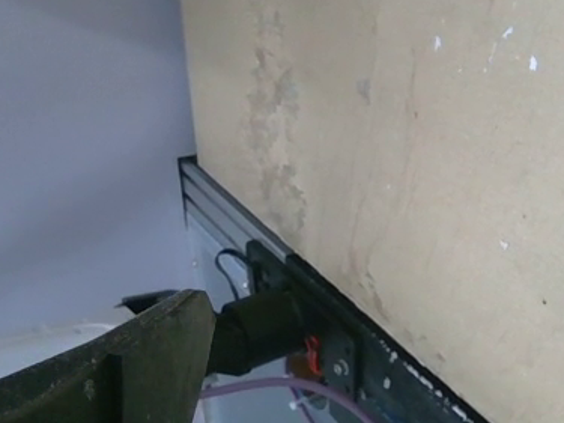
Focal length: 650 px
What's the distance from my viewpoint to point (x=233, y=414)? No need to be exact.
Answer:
902 mm
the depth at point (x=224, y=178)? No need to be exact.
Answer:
722 mm
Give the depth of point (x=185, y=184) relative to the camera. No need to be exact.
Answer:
834 mm
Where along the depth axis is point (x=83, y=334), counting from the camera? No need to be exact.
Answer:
504 mm
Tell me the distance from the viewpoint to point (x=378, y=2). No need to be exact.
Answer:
397 mm
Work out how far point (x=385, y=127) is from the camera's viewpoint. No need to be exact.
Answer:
421 mm
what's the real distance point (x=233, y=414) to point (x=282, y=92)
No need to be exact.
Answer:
521 mm
